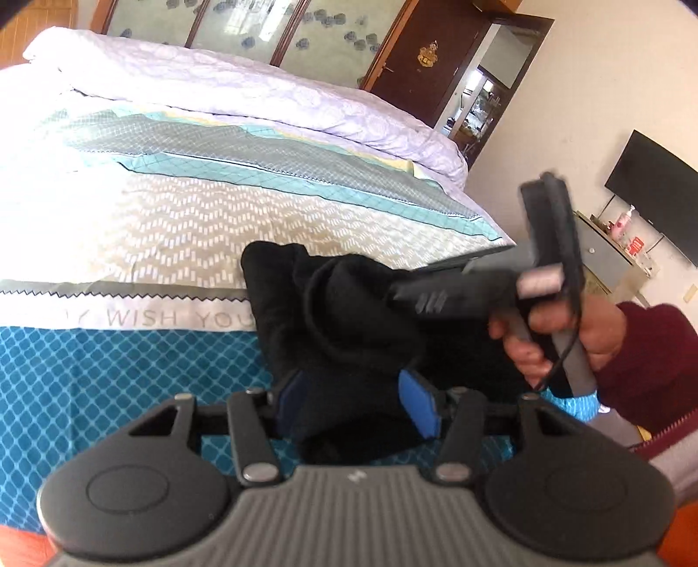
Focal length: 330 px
> which is nearer, the cabinet located at (611, 249) or point (501, 153)
Tell me briefly.
Looks like the cabinet located at (611, 249).
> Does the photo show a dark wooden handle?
nope
> Estimate the real-world distance between the dark door located at (428, 57) and point (233, 169). [centimeters] Tell me briefly.
That's roughly 243.1 centimetres.
> At which pixel can you see the white quilt, and how far away, in centimeters?
(262, 87), 88.0 centimetres
> Point to the patterned bed cover.
(131, 218)
